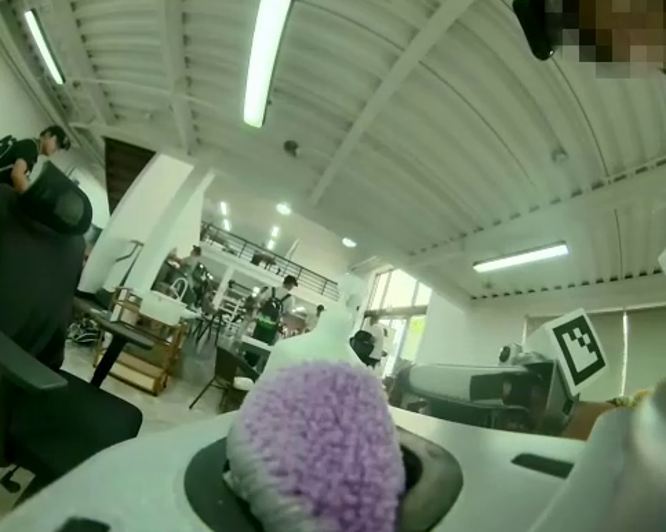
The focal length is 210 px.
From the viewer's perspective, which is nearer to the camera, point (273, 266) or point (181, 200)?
point (181, 200)

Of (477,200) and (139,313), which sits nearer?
(139,313)

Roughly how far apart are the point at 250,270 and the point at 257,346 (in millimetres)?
3639

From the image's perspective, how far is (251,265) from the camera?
529.2cm

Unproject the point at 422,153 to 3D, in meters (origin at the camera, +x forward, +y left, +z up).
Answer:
(1.934, -0.888, 1.122)

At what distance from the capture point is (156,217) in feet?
9.032

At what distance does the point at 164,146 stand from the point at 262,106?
6.344ft

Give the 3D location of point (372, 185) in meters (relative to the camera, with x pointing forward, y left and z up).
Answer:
(2.445, -0.476, 0.957)

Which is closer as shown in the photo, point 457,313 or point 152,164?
point 152,164

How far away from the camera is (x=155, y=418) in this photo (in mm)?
963

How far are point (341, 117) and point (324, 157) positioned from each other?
0.567 metres

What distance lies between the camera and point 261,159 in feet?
8.740

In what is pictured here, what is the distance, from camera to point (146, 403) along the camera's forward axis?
3.508 ft

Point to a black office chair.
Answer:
(55, 419)

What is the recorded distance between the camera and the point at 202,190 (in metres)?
2.577

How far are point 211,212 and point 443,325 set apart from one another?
6.776m

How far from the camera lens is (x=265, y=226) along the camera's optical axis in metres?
5.339

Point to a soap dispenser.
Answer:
[319, 339]

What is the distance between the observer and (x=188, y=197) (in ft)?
7.577
